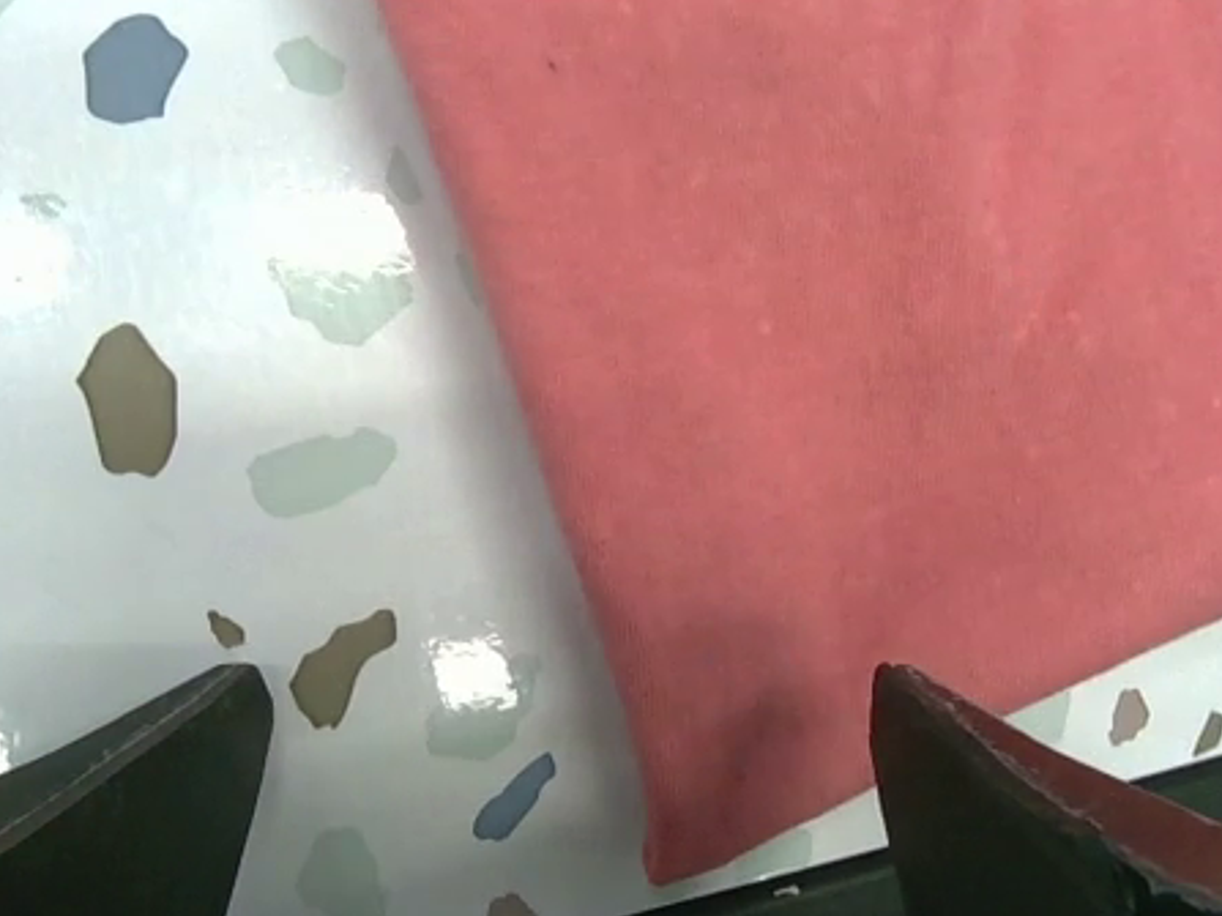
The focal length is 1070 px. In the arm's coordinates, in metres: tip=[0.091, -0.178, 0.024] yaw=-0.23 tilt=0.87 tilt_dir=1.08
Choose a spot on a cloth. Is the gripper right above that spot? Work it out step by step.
Cloth: pixel (977, 231)
Going straight down, the gripper lands at: (534, 677)
Offset right in the image ≈ 0.070 m
Offset up in the image ≈ 0.071 m
Image right, in the arm's axes = (cos(yaw), sin(yaw)) = (cos(-0.23), sin(-0.23)) = (0.974, -0.228)
Image up, in the arm's axes = (-sin(yaw), cos(yaw)) = (0.228, 0.974)
Move = offset right × image right + offset up × image up = 0.070 × (0.974, -0.228) + 0.071 × (0.228, 0.974) = (0.084, 0.053) m
New position = tip + move = (0.091, -0.178) + (0.084, 0.053) = (0.175, -0.125) m
Distance to move = √(0.084² + 0.053²) = 0.099 m
Lined up (within 0.02 m)? 0.099 ≥ 0.02, so no
